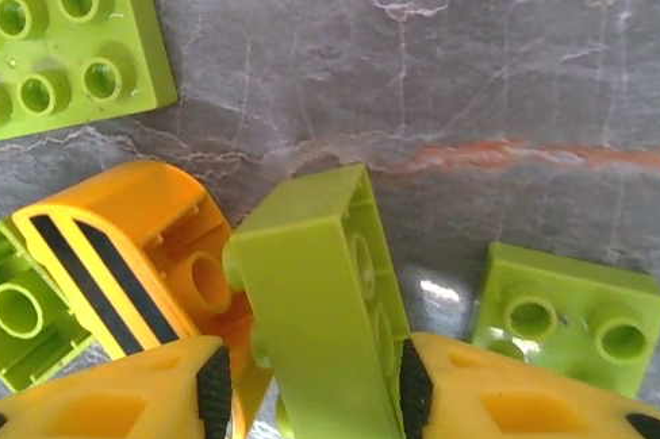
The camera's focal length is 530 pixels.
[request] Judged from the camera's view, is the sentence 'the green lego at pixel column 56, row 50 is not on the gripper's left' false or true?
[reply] false
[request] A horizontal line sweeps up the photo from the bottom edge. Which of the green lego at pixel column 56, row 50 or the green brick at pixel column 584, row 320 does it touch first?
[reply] the green brick
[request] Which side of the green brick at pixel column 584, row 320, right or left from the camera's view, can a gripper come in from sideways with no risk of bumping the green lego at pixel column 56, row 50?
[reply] right
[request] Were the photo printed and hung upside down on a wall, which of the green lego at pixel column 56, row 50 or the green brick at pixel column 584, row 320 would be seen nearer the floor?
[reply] the green lego
